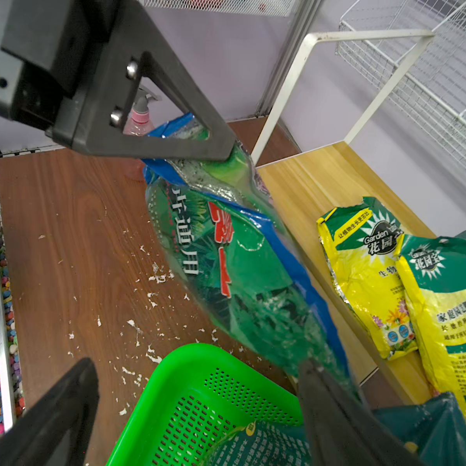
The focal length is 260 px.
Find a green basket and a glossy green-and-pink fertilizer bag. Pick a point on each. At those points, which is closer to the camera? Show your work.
Green basket: pixel (205, 393), depth: about 37.6 cm
Glossy green-and-pink fertilizer bag: pixel (226, 241), depth: about 14.5 cm
Depths: 14.5 < 37.6
Closer to the camera: glossy green-and-pink fertilizer bag
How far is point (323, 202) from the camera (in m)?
0.336
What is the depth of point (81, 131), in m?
0.112
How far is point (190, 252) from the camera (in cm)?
15.7
